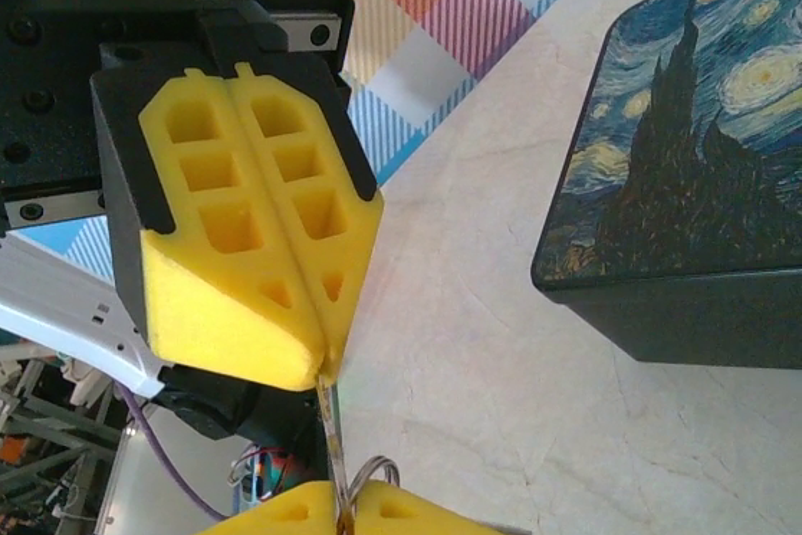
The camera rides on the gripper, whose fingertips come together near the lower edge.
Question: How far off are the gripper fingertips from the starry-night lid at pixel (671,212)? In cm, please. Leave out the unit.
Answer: 20.0

